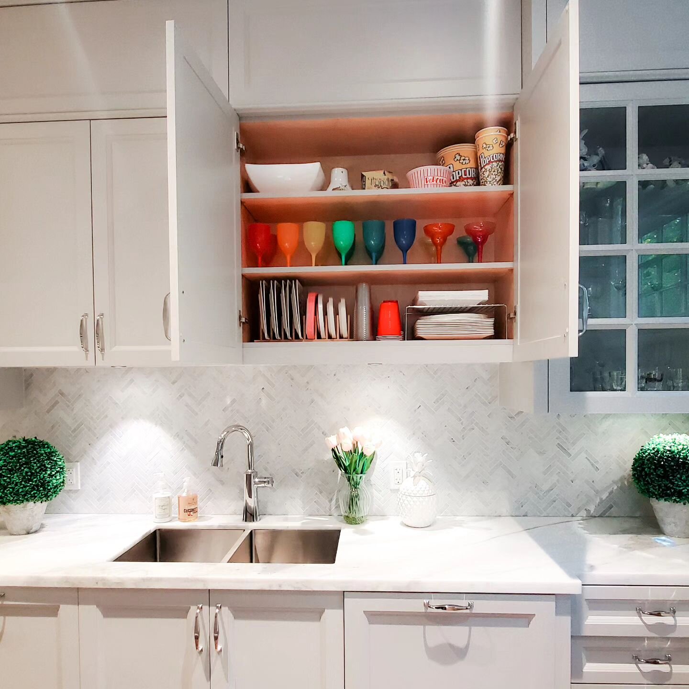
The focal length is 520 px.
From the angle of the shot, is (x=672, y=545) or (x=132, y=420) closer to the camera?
(x=672, y=545)

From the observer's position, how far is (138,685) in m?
1.39

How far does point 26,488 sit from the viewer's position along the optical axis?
1.66m

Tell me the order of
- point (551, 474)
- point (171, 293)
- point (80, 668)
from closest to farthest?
point (171, 293) < point (80, 668) < point (551, 474)

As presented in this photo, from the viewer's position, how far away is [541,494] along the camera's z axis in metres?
1.86

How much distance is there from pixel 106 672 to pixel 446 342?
1.32 meters

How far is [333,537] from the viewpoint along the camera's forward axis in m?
1.78

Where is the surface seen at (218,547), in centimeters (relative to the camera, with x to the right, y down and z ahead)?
(-43, 70, 181)

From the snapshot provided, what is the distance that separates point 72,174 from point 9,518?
1124 mm

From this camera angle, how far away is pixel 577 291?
3.58 feet

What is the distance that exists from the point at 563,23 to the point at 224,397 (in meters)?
1.51

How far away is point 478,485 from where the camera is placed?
73.7 inches

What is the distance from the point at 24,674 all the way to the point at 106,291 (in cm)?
109

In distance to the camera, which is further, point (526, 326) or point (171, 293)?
point (526, 326)

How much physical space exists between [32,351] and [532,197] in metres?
1.55

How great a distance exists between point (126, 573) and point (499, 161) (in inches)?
62.9

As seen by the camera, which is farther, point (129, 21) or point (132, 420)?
point (132, 420)

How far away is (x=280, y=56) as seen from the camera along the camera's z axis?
1587 mm

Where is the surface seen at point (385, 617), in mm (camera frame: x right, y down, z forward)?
(107, 706, 1351)

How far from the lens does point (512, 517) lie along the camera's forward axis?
6.06 ft

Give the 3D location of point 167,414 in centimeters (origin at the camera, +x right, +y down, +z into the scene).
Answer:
(-66, 26, 194)

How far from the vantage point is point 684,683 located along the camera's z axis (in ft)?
4.42

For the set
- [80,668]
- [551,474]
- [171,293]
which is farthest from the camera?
[551,474]
